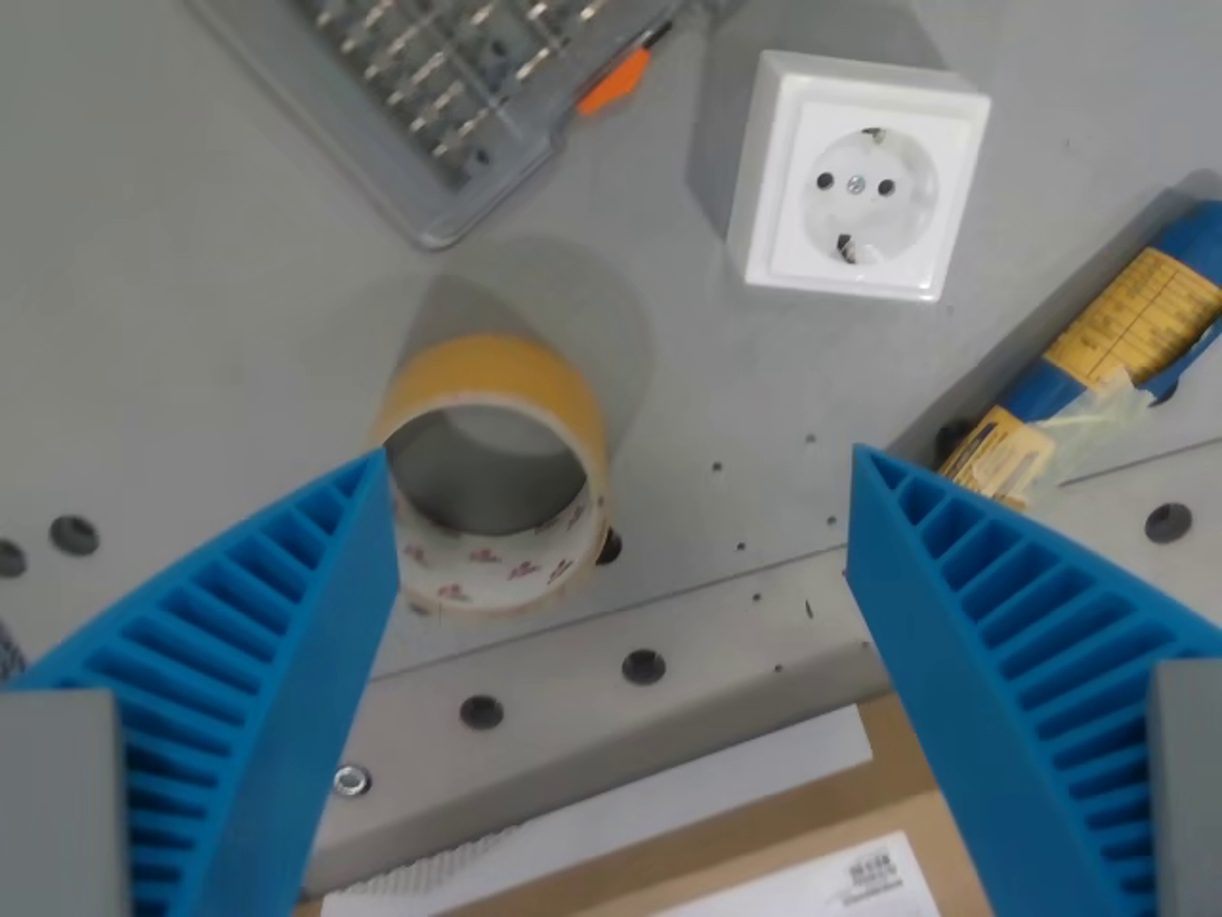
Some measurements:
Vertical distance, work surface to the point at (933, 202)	4.9 centimetres
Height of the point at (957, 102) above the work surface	4.7 centimetres
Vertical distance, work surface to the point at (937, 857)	6.4 centimetres
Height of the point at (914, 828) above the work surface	6.3 centimetres
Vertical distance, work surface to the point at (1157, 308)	2.7 centimetres
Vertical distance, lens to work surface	38.5 centimetres
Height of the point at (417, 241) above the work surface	1.6 centimetres
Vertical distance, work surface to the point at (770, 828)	5.3 centimetres
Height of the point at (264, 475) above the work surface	0.0 centimetres
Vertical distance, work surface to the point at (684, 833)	4.1 centimetres
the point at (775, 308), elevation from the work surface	0.0 centimetres
